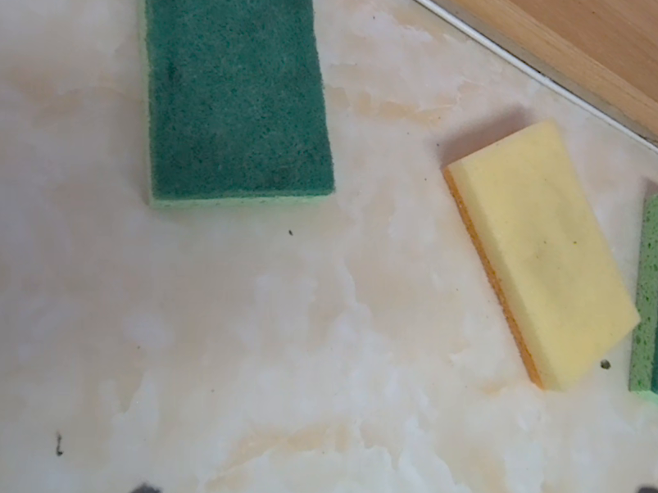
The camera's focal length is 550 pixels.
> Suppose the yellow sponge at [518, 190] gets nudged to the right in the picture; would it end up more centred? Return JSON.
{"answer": "no"}
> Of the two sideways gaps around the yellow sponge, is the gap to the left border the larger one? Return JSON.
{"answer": "yes"}
